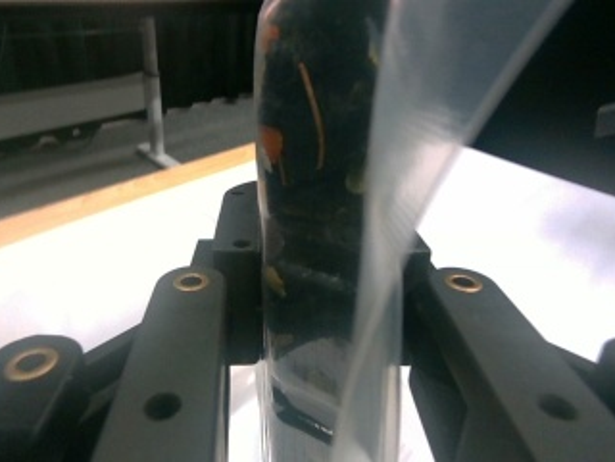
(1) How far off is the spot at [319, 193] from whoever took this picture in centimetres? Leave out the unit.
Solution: 7.2
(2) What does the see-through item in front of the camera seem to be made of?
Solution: Clear plastic
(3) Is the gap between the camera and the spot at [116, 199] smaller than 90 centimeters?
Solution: yes
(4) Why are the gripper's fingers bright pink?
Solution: They aren't pink; they're black
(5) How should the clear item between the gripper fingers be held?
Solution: Gently, without squeezing too hard
